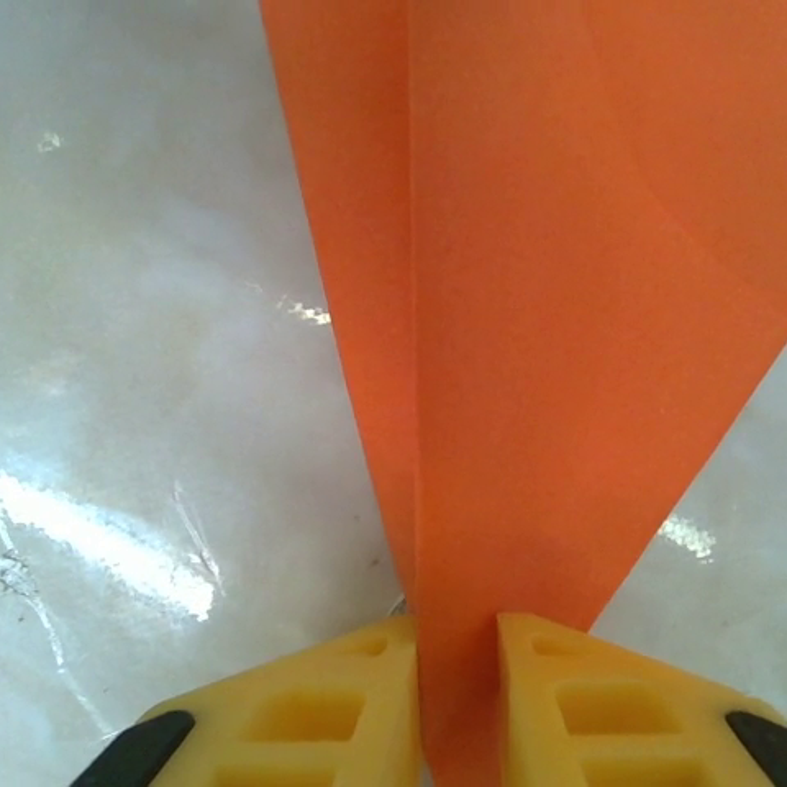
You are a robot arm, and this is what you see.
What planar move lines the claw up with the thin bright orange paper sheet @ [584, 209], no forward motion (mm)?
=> right: 17 mm and up: 57 mm
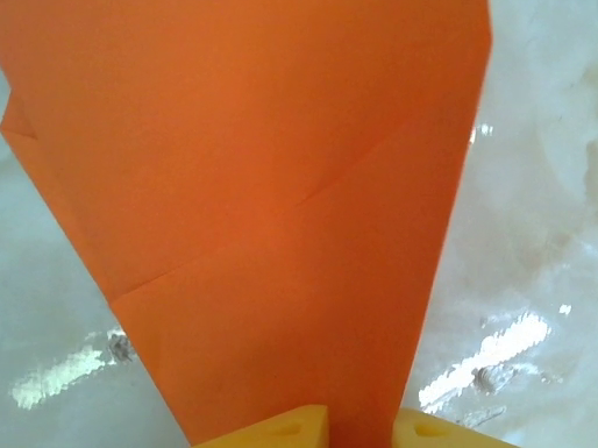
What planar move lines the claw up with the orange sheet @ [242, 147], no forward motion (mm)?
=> left: 25 mm and up: 51 mm
